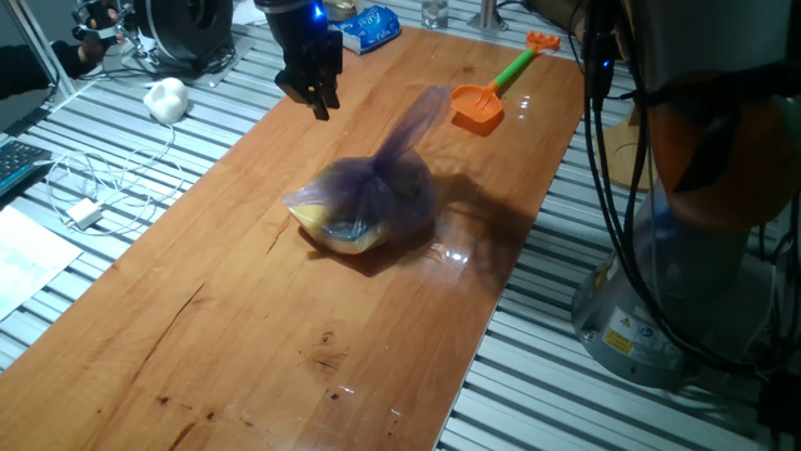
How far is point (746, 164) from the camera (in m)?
0.475
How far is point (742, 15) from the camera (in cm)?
44.7
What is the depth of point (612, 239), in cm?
73.3
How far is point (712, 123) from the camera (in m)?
0.477
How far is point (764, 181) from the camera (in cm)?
47.7
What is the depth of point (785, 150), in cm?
47.2
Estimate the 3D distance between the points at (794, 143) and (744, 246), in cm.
9.7
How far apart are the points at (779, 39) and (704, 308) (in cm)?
32.2
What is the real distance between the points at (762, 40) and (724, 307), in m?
0.331
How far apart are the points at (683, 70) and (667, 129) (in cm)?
5.1
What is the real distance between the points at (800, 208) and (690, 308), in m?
0.197
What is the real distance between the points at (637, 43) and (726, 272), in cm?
29.7
